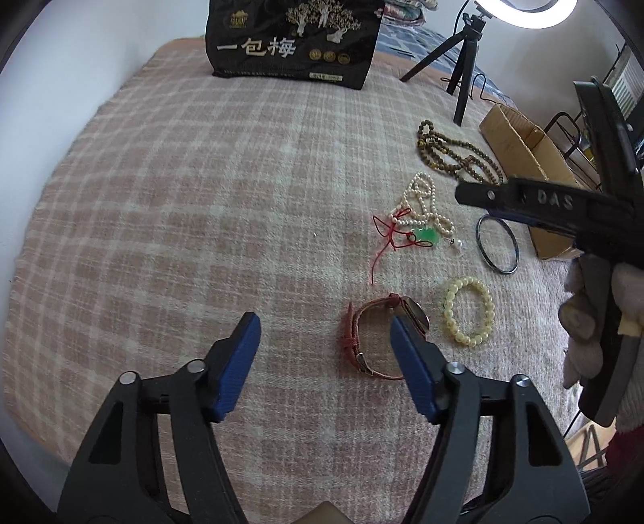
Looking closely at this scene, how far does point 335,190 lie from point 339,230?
40 mm

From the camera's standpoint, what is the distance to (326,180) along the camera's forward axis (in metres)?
0.21

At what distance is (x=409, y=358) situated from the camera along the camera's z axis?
0.09 metres

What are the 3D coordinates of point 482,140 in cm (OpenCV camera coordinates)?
(26.1, -18.6, 31.2)

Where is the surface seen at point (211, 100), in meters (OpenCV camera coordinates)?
(-0.141, -0.193, 0.246)

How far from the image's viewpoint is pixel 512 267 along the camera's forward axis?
210mm

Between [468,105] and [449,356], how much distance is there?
0.47 m

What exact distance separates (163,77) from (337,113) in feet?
1.02

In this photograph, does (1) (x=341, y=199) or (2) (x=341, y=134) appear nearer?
(1) (x=341, y=199)

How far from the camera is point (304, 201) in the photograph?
0.20 meters

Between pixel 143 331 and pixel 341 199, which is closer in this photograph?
pixel 143 331

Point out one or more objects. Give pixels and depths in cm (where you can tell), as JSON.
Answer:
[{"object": "pink plaid blanket", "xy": [181, 201], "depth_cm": 18.3}, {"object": "red-strapped watch", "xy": [364, 338]}]

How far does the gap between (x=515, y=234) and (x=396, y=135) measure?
189 mm

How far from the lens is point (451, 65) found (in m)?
0.55

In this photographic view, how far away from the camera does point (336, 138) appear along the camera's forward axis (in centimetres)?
24.1

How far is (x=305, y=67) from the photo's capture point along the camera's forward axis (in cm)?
27.4

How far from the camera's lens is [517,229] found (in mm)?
235

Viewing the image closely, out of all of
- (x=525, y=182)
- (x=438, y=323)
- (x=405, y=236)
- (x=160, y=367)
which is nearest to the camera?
(x=525, y=182)
